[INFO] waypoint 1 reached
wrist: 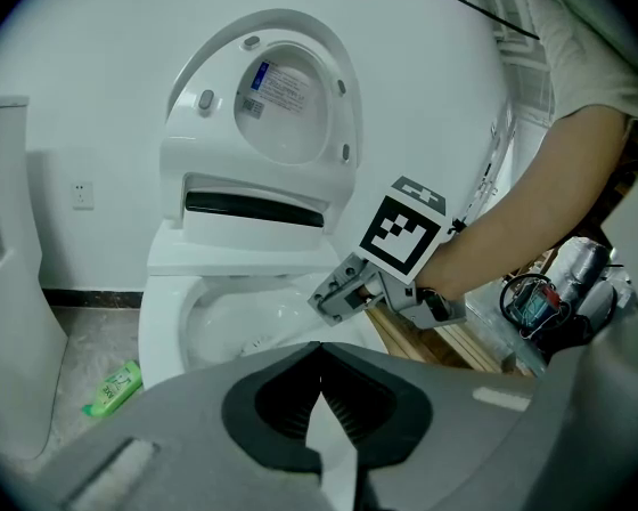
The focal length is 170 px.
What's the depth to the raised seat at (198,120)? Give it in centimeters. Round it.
around 19 cm
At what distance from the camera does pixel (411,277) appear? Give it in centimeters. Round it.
around 14 cm
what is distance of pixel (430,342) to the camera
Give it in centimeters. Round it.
around 69 cm
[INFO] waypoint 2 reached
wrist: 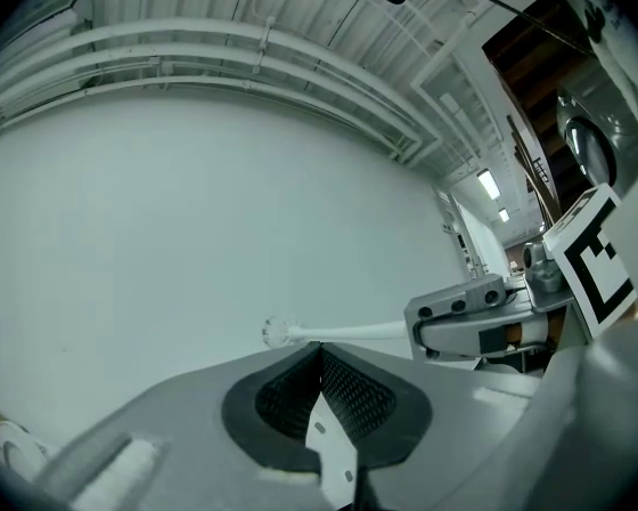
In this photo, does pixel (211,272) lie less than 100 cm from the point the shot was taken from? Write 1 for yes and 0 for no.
1
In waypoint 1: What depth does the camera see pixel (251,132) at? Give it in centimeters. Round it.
around 30 cm
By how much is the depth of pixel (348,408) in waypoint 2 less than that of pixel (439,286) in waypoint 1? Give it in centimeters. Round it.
7 cm
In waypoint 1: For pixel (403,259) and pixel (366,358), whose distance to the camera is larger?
pixel (403,259)
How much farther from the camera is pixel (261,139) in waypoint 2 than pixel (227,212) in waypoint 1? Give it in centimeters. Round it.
53 cm
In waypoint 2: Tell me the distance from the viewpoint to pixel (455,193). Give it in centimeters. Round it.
around 247 cm
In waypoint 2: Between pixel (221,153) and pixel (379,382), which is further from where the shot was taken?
pixel (221,153)
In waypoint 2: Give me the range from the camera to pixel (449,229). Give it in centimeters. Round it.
around 159 cm
